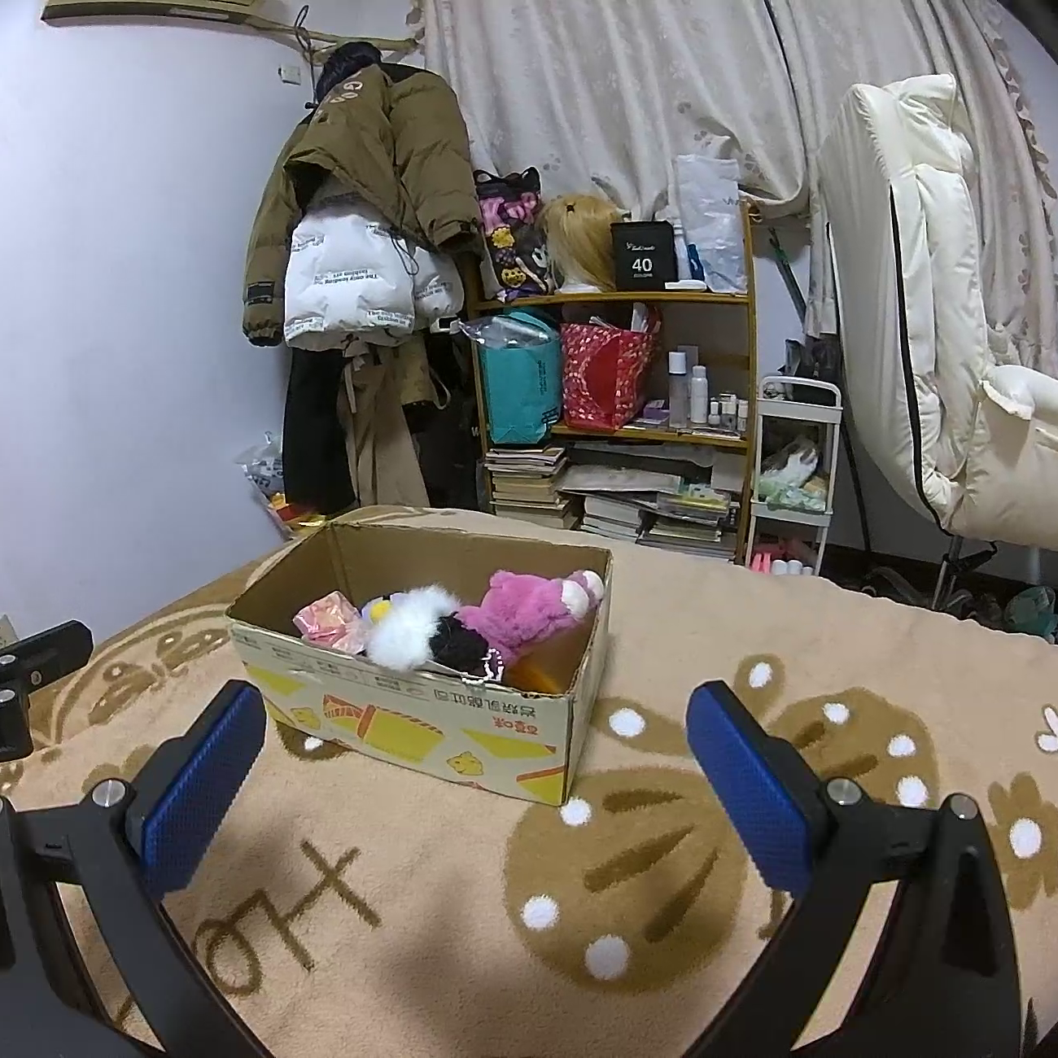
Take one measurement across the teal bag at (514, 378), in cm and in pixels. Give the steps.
Real size: about 19.1 cm
Opposite edges: (482, 382), (561, 373)
Apparent size = sqrt((561 - 482)^2 + (382 - 373)^2) = 80 px
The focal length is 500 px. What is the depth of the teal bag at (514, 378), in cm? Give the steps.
Distance = focal length * real size / apparent size = 500 * 19.1 / 80 = 119.4 cm
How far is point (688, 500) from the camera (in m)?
1.133
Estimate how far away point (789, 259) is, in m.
0.944
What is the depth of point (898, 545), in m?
1.046
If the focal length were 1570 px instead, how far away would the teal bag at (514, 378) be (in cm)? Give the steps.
Distance = focal length * real size / apparent size = 1570 * 19.1 / 80 = 374.8 cm
